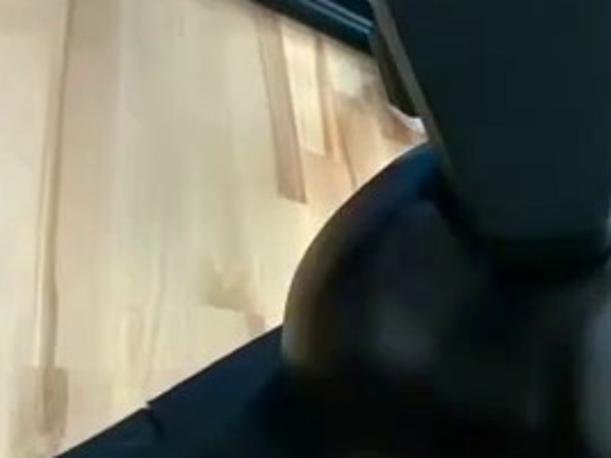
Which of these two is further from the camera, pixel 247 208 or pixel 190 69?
pixel 190 69

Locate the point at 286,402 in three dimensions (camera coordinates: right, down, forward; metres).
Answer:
(-0.002, 0.020, 0.087)

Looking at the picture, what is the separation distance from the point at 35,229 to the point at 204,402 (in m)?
0.355

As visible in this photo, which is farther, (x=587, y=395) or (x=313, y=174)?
(x=313, y=174)

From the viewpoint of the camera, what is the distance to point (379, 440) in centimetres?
7.8

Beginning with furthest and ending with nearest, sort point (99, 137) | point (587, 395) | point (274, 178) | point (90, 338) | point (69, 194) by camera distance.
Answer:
point (274, 178) → point (99, 137) → point (69, 194) → point (90, 338) → point (587, 395)

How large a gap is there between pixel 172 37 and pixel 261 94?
2.84 inches

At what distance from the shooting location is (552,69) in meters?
0.070

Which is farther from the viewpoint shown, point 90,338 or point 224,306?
point 224,306

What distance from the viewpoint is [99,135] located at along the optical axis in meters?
0.469

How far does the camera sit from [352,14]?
68.2cm

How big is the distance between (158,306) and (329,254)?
35.2 centimetres

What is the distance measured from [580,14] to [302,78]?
0.555 m

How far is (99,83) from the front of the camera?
491 mm

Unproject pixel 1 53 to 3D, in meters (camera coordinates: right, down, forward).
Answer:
(-0.167, -0.099, 0.463)

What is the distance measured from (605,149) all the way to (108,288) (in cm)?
37.4

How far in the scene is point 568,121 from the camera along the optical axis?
0.068m

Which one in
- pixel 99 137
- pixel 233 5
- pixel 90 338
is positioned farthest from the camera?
pixel 233 5

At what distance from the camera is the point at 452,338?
73 mm

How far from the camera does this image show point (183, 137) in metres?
0.505

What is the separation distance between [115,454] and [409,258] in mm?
32

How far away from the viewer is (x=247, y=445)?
7.8 centimetres

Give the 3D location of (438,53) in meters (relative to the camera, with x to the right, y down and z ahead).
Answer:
(0.014, -0.018, 0.075)
